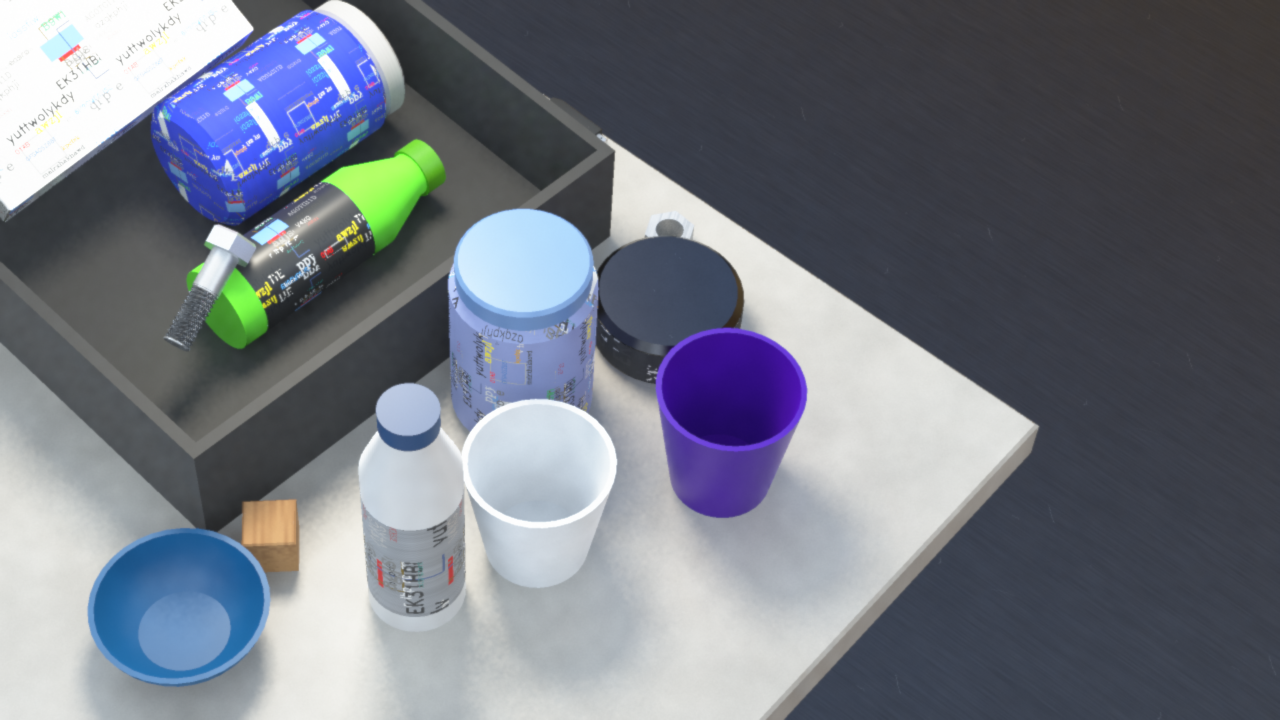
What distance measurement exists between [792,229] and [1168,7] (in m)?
0.58

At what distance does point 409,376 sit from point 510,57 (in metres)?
1.50

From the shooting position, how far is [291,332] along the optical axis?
136.5 centimetres

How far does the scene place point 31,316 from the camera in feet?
4.22

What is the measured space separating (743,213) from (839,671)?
0.57m

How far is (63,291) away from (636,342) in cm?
32.6

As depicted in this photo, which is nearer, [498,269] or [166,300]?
[498,269]

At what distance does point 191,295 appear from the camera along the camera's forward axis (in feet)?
4.28

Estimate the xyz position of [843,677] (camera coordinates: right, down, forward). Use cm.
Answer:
(19.4, 30.3, 233.4)

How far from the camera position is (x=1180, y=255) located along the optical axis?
8.751ft

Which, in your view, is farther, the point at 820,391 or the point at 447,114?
the point at 447,114

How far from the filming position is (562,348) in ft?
4.13

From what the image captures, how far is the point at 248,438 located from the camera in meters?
1.25

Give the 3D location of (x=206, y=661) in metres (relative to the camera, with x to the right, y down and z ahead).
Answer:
(-0.219, 0.153, 1.238)

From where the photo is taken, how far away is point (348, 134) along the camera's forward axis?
140.1 centimetres

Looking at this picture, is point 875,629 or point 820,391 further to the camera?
point 875,629

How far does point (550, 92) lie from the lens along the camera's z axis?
9.075ft
